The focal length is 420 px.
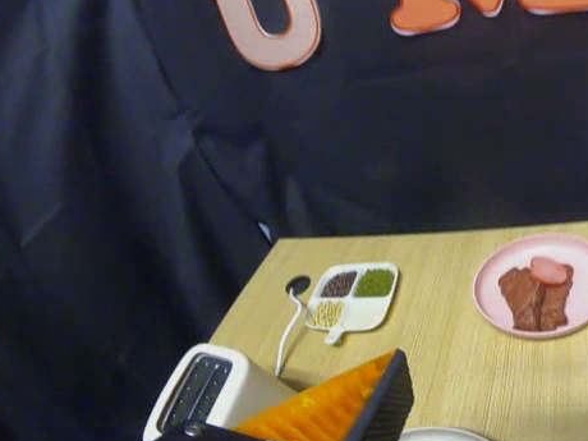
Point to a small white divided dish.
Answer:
(349, 318)

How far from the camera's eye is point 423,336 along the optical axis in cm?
58.5

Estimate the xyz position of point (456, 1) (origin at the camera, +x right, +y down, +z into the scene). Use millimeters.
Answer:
(226, -410, 562)

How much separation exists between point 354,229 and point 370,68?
518mm

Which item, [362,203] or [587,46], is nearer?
[587,46]

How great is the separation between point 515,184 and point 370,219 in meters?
0.413

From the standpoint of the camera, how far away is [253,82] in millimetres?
1001

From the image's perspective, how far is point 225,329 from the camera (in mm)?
852

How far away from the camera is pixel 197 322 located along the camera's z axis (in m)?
1.277

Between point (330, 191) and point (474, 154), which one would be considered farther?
point (330, 191)

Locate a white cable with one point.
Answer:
[288, 331]

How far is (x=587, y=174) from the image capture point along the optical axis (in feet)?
1.990

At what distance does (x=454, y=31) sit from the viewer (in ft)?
1.978

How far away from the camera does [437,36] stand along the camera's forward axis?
0.629 m

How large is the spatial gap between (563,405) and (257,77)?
38.01 inches

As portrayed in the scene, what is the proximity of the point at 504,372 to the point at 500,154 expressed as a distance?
0.463 meters

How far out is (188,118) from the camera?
1.179 meters

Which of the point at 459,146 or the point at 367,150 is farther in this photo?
the point at 367,150

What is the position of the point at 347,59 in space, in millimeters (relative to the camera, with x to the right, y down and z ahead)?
(82, -359, 781)
